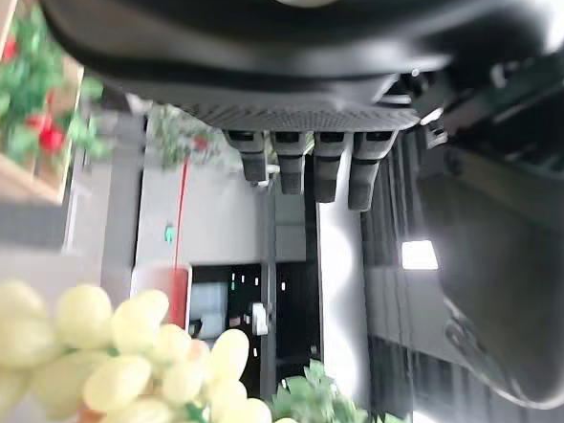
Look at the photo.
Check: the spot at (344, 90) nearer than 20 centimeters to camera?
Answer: Yes.
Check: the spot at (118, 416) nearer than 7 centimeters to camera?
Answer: No.
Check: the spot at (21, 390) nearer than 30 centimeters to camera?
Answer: Yes.
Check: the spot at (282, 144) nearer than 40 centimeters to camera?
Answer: Yes.
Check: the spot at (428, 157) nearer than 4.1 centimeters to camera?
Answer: No.
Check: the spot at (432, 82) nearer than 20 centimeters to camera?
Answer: Yes.
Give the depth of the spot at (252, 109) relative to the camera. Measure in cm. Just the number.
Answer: 7.7
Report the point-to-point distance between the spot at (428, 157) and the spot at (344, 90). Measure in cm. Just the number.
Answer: 5.2
